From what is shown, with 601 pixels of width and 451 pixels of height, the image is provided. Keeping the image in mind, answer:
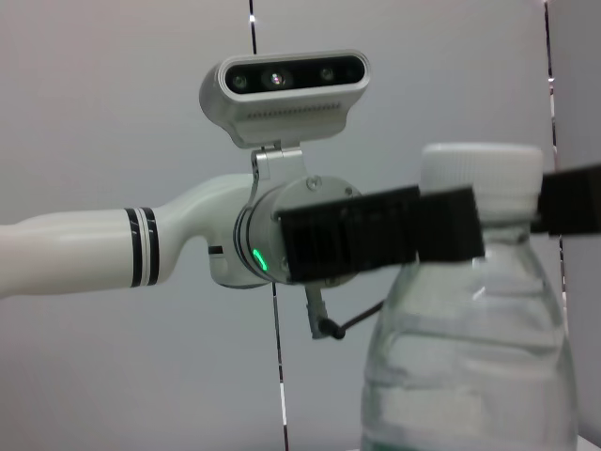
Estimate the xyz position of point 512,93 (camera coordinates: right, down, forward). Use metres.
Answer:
(0.279, -0.181, 0.778)

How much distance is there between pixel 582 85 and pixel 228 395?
23.69 inches

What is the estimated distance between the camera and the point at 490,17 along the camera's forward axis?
0.771 meters

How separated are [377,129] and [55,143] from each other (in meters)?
0.409

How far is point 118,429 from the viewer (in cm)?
73.7

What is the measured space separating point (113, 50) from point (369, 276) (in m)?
0.437

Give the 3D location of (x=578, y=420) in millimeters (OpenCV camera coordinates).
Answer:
(380, 271, 803)

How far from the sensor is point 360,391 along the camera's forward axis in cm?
78.2

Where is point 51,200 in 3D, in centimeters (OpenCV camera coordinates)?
(-31.7, -3.3, 71.2)

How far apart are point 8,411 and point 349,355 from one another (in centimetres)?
43.7

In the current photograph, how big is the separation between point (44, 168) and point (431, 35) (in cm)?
52.6

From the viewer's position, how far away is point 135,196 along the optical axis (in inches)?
28.47

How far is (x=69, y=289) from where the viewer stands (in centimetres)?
37.3

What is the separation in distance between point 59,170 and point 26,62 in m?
0.137

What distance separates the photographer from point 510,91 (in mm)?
778

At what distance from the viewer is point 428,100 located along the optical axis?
30.07 inches

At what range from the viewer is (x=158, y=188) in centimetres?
72.6

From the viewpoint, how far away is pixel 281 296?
75.7 centimetres
